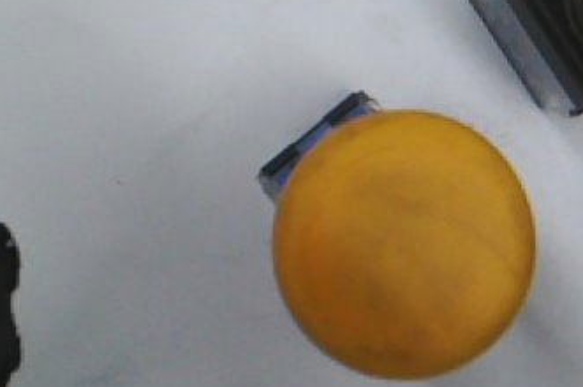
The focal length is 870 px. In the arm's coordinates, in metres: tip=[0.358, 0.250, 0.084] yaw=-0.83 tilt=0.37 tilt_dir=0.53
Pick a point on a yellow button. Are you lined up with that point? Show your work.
Yellow button: at (404, 236)
Spot straight below the gripper: (325, 330)
Gap right in the image ≈ 0.011 m
Gap up in the image ≈ 0.014 m
Image right, in the arm's axes = (cos(yaw), sin(yaw)) = (cos(-0.83), sin(-0.83)) = (0.675, -0.738)
Image up, in the arm's axes = (-sin(yaw), cos(yaw)) = (0.738, 0.675)
Move = gap right · image right + gap up · image up = 0.011 · (0.675, -0.738) + 0.014 · (0.738, 0.675) = (0.018, 0.001) m
New position = tip + move = (0.358, 0.250) + (0.018, 0.001) = (0.376, 0.251) m
Length of the move = √(0.018² + 0.001²) = 0.018 m
Lined up (within 0.02 m)? 0.018 < 0.02, so yes
